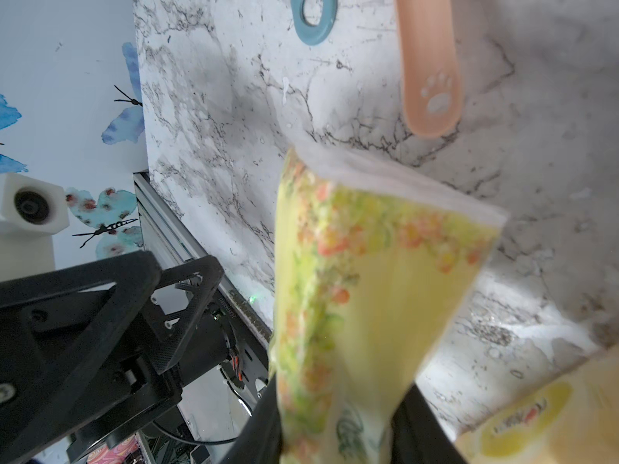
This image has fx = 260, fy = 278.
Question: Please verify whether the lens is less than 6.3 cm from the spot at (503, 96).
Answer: No

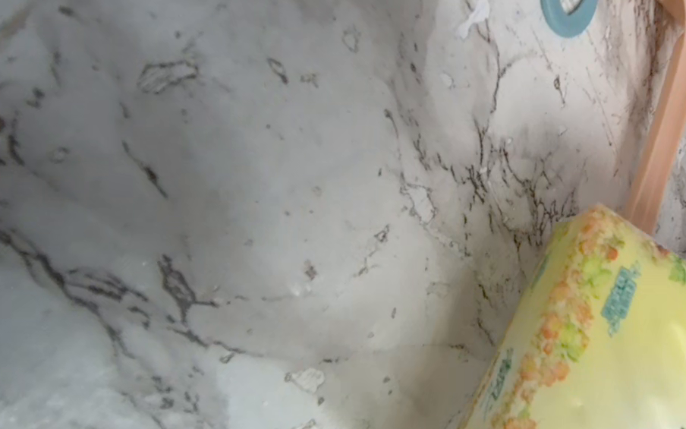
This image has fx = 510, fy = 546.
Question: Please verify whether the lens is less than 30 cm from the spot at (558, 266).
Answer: Yes

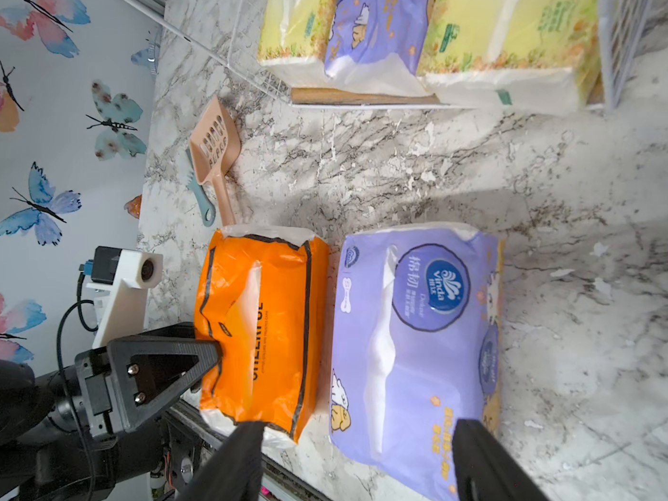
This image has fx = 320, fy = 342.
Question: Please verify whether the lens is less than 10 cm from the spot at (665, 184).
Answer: No

